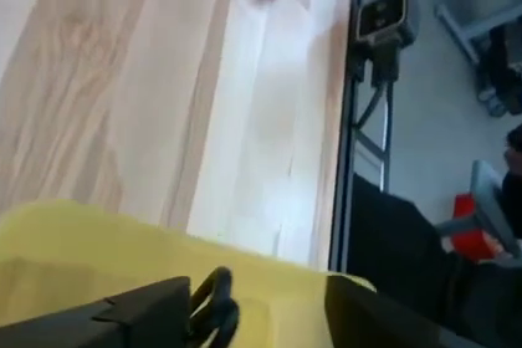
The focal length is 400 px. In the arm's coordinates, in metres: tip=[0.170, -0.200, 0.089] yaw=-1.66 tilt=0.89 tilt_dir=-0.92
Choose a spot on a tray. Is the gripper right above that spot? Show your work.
Tray: pixel (56, 266)
Where the gripper would land: (94, 300)
Gap right in the picture ≈ -0.017 m
Gap up in the picture ≈ 0.015 m
Picture right, in the arm's axes = (cos(yaw), sin(yaw)) = (cos(-1.66), sin(-1.66)) = (-0.089, -0.996)
Picture up, in the arm's axes = (-sin(yaw), cos(yaw)) = (0.996, -0.089)
Move = gap right × picture right + gap up × picture up = -0.017 × (-0.089, -0.996) + 0.015 × (0.996, -0.089) = (0.016, 0.016) m
New position = tip + move = (0.170, -0.200) + (0.016, 0.016) = (0.186, -0.184) m
Length of the move = √(0.016² + 0.016²) = 0.023 m
Lined up (within 0.02 m)? 0.023 ≥ 0.02, so no
